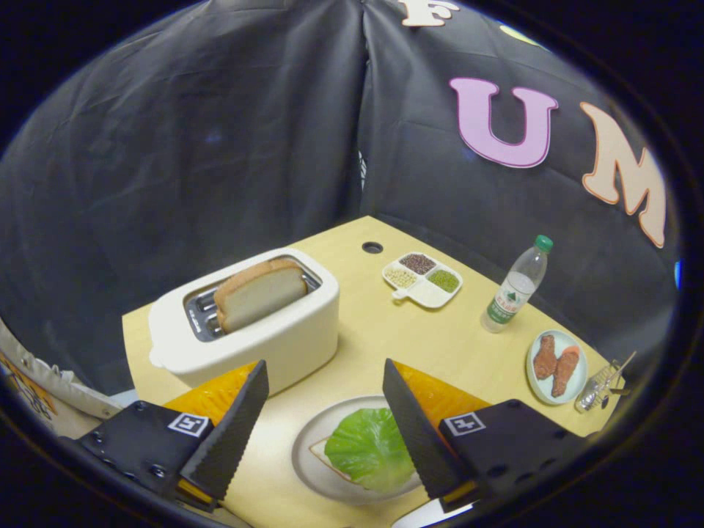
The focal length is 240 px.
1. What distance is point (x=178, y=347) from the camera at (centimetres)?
Approximately 15.2 centimetres
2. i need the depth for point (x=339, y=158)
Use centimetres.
Approximately 69.3 centimetres
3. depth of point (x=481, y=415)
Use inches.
Approximately 2.5 inches
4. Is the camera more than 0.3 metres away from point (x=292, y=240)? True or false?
True
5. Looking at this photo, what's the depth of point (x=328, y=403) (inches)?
Approximately 10.9 inches
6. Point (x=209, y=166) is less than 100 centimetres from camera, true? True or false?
True
